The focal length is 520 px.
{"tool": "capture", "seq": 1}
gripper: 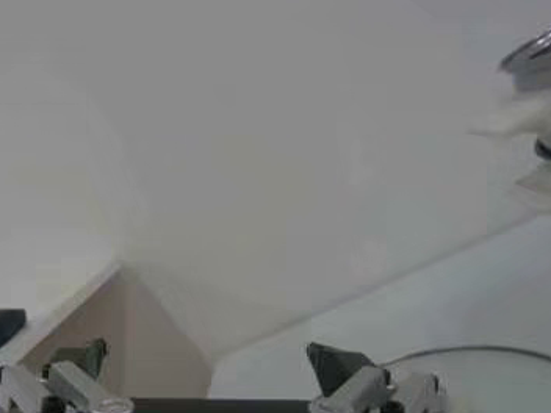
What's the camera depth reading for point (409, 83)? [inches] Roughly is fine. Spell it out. Twenty-six inches
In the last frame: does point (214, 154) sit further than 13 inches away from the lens Yes
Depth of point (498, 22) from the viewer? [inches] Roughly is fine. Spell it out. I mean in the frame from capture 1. Twenty-six inches
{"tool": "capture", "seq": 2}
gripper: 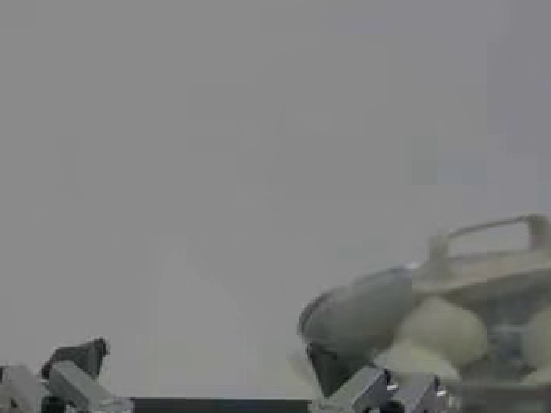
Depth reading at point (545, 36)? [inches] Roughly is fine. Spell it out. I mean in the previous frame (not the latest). Nineteen inches
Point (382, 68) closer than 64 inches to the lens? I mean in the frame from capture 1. Yes
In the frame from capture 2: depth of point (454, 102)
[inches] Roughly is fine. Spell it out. Twenty-five inches
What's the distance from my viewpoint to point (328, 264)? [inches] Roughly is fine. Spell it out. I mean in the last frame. Twenty-four inches
